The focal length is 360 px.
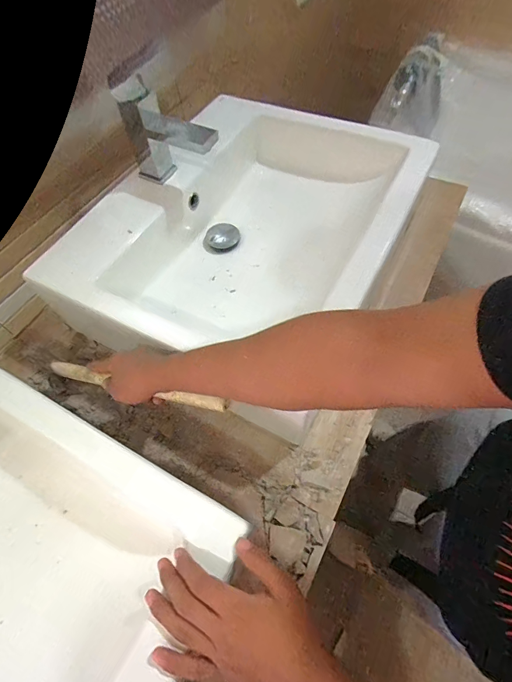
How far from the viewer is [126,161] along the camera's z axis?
61.6cm

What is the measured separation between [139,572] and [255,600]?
0.510 ft

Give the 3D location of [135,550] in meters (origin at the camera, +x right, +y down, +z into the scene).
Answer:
(-0.133, 0.232, 0.394)

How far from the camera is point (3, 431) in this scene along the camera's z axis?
1.554 ft

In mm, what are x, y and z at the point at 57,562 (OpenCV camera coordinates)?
(-234, 262, 419)

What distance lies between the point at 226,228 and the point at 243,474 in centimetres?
45.7

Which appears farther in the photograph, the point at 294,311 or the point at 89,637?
the point at 294,311

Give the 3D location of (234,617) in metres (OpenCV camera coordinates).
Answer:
(-0.018, 0.221, 0.285)

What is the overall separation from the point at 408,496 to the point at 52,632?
0.963m

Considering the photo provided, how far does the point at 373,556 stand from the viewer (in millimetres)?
1056

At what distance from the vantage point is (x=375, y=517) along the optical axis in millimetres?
1087

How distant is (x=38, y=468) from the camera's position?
467mm

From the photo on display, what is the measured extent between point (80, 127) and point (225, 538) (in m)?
0.635

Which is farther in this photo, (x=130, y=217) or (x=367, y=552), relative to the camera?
(x=367, y=552)

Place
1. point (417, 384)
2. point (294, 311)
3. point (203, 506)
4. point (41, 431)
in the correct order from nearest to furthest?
point (417, 384) < point (203, 506) < point (41, 431) < point (294, 311)

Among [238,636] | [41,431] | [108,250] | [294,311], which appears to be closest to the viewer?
[238,636]

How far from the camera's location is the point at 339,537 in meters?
1.139

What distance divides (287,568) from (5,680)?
12.37 inches

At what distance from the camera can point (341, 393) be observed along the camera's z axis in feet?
0.904

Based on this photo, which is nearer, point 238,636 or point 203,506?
point 238,636

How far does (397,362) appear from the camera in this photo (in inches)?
9.32

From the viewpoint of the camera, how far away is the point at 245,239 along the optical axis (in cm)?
70.3

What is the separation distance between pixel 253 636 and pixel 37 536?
314mm
